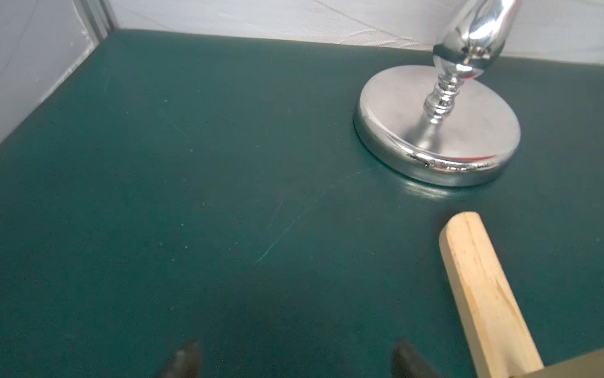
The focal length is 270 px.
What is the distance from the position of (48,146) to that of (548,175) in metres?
0.445

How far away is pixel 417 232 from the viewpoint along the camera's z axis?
0.672 ft

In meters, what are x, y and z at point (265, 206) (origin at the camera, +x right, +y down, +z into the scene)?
(-0.029, 0.013, 0.212)

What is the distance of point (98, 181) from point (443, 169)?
0.914ft

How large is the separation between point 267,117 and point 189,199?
11.4cm

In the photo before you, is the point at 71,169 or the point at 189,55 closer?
the point at 71,169

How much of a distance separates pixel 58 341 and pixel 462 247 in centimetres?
24.9

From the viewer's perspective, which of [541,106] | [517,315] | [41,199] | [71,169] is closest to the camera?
[517,315]

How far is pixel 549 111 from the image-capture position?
1.028ft

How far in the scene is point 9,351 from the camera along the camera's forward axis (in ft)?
0.462

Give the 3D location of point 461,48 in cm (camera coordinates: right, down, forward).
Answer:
(11.7, -9.6, 21.1)

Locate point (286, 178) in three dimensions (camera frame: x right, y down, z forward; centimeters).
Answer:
(-1.3, -0.8, 23.1)

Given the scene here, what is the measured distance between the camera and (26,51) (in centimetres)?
30.1

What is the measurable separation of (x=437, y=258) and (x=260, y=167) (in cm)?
15.1

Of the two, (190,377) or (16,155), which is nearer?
(190,377)

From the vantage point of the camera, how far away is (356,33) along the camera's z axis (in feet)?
1.278

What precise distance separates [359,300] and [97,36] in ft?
1.520

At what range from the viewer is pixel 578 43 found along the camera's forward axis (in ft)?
1.247

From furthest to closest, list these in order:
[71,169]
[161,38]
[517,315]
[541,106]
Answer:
[161,38]
[541,106]
[71,169]
[517,315]

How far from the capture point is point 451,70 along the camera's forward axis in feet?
0.738

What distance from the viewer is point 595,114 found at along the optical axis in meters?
0.315

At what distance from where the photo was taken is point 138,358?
14.3 cm
